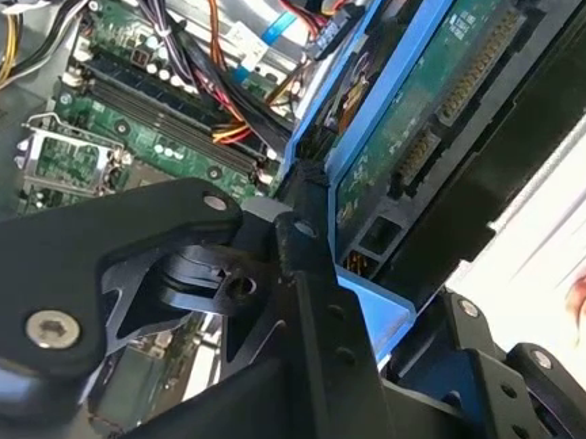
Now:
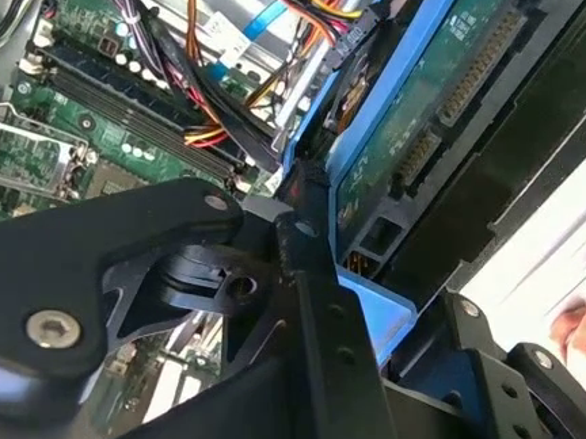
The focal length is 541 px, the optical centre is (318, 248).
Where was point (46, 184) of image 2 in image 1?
[87, 186]
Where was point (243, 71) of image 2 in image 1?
[261, 73]
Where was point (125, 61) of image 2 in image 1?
[155, 70]
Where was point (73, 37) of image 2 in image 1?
[109, 50]
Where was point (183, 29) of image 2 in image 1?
[207, 38]
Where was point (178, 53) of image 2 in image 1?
[205, 60]
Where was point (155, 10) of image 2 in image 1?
[183, 23]
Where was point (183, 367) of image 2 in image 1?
[216, 351]
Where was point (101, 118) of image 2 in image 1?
[134, 123]
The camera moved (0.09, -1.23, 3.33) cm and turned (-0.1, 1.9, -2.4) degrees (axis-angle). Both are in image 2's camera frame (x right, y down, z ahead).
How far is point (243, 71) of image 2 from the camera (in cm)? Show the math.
Match in image 1: (261, 73)
Lens distortion: small
Corrected for the turn = (261, 73) rotated by (0.1, -1.9, 2.4) degrees = (250, 69)
Parallax in x = 250 - 243 = 7 px, too small to triangulate
Depth by eye ~ 35.0 cm
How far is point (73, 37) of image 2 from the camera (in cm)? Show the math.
Match in image 1: (109, 50)
Lens distortion: small
Corrected for the turn = (109, 50) rotated by (0.1, -1.9, 2.4) degrees = (97, 37)
Parallax in x = 97 - 73 = 24 px
Pixels from centre = 97 - 318 = -221 px
Depth = (focal length * move right - pixels from centre * move ahead) / parallax = (541 * 0.09 - (-221) * 3.33) / 24 = (48.69 - (-735.93)) / 24 = 784.62 / 24 = 32.7 cm
